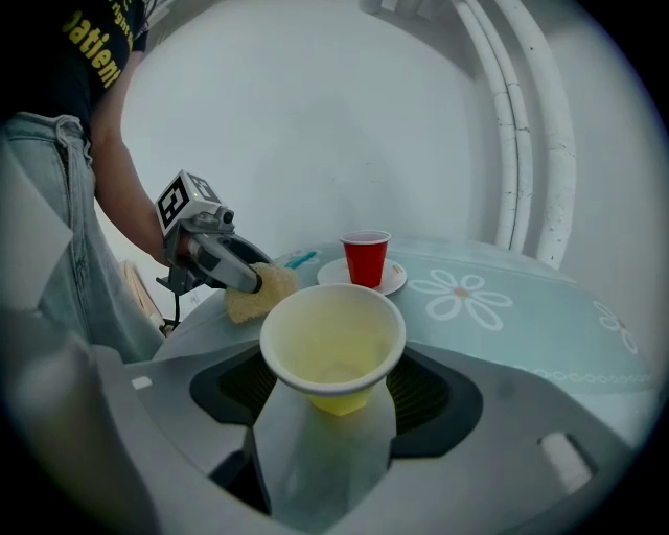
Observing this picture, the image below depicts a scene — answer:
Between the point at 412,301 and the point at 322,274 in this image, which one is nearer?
the point at 412,301

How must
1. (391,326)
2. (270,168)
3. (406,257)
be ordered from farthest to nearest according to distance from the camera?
(270,168), (406,257), (391,326)

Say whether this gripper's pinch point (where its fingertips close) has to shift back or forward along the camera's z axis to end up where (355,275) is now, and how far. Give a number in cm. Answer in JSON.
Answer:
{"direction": "forward", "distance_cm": 13.4}

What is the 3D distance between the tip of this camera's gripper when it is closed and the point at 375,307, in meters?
0.05

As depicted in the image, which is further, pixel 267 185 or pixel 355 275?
pixel 267 185

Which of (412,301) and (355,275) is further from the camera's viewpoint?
(355,275)

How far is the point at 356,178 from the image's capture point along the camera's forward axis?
62.5 centimetres

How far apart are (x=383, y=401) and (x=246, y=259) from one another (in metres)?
0.25

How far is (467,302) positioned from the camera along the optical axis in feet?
0.60

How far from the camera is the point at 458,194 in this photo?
2.000ft

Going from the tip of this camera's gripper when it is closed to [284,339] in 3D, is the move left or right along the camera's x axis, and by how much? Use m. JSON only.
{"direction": "left", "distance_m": 0.020}

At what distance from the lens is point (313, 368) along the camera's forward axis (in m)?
0.10

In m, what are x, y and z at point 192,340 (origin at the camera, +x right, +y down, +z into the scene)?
(-0.210, 0.113, 0.177)

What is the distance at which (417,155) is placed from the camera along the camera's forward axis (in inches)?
22.13

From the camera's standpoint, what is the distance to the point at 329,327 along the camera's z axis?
10.2 centimetres

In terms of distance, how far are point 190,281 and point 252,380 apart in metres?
0.19

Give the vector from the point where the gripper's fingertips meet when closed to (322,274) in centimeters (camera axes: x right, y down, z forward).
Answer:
(-1.2, -3.6, 18.5)

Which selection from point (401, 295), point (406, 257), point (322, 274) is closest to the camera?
point (401, 295)

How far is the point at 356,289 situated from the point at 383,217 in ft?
2.19

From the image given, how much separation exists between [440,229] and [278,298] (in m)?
0.81

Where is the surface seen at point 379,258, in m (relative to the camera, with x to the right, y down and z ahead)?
(0.068, -0.009, 0.218)

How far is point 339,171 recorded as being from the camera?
619mm

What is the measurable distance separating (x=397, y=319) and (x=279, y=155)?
0.78 metres

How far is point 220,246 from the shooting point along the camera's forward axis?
0.17 meters

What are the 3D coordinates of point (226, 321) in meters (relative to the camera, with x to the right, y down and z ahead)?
(-0.166, 0.088, 0.211)

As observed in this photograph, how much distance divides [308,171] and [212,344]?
27.08 inches

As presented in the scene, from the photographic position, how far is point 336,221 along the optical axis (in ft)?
2.31
